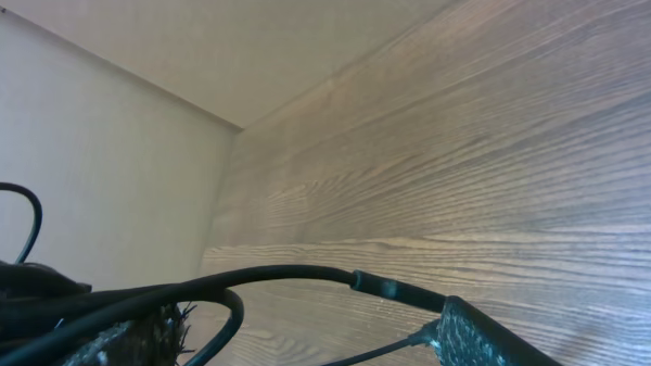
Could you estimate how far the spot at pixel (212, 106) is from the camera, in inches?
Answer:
Roughly 40.0 inches from the viewpoint.
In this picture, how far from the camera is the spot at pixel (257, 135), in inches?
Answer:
Maybe 39.4 inches.
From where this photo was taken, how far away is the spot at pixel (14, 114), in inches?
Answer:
Approximately 32.4 inches.
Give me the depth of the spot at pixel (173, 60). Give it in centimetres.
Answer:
Its depth is about 84.2 centimetres.
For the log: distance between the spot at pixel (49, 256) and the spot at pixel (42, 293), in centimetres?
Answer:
My estimate is 82.5 centimetres.
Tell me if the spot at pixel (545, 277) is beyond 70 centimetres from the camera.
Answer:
No
